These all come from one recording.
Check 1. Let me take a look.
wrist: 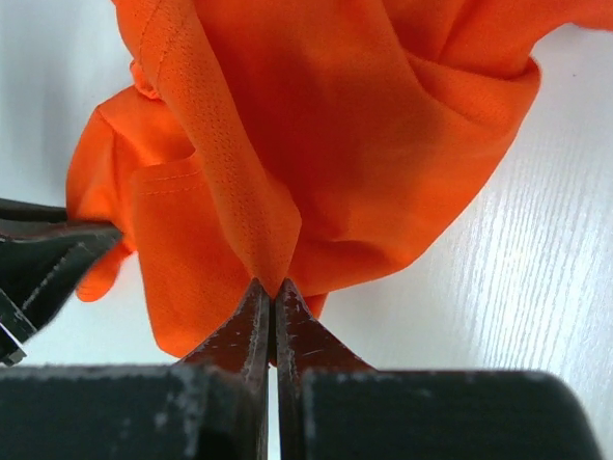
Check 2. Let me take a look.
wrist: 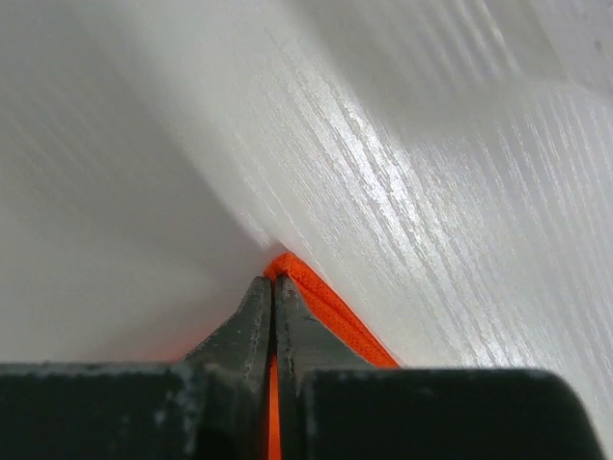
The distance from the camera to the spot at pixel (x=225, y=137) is 5.3 in.
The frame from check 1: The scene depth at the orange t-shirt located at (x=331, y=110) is 7.8 in.
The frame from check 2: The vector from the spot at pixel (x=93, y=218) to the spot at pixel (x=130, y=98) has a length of 1.5 in.
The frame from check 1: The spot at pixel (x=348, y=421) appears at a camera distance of 1.3 in.
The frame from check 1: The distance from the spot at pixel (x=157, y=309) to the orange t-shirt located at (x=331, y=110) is 4.4 in.
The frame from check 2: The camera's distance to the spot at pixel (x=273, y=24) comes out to 5.1 in.
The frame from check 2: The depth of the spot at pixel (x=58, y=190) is 5.2 in.
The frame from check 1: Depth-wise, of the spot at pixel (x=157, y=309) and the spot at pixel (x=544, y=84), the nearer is the spot at pixel (x=157, y=309).
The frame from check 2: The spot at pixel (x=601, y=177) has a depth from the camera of 6.5 in.
